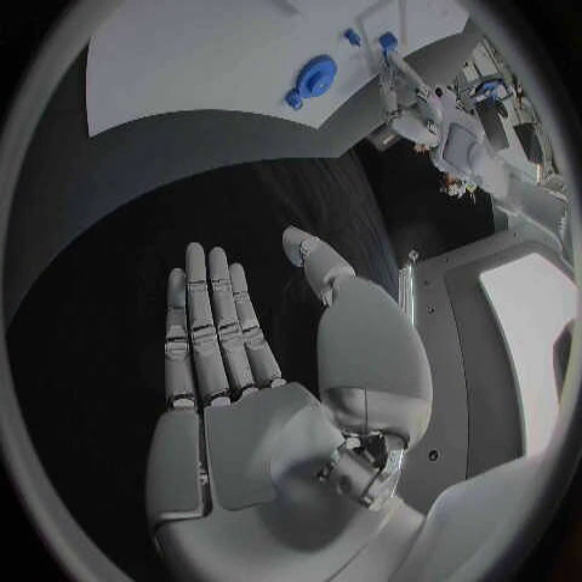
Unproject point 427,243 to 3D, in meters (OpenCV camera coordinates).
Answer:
(2.349, -0.615, 2.084)

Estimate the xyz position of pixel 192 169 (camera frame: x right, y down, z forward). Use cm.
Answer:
(-13.3, -13.7, 18.9)

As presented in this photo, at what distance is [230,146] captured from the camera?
205 millimetres

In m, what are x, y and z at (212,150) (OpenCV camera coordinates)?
(-0.102, -0.156, 0.188)

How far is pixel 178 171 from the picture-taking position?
17.2 centimetres

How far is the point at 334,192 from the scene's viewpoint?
1220mm

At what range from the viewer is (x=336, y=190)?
49.37 inches

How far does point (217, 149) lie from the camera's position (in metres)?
0.192

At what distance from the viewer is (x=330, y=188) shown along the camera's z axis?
1.179 metres

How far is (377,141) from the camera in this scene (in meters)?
1.244

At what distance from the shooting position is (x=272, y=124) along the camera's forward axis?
21.5cm

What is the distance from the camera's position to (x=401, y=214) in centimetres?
210.1
